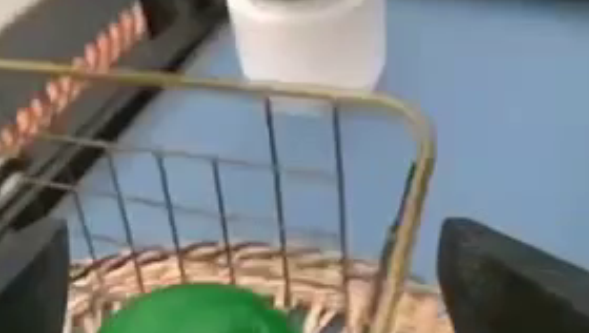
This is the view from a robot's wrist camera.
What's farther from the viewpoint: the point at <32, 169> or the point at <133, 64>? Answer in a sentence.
My answer is the point at <133, 64>.
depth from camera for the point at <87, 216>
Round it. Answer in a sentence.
That's 39cm.
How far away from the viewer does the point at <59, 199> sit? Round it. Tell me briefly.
Somewhere near 40cm.
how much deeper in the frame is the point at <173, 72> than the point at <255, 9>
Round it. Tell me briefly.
By about 9cm.
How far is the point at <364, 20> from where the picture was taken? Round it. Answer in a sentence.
I'd say 39cm.
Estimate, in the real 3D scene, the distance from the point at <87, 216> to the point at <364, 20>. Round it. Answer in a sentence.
That's roughly 19cm.
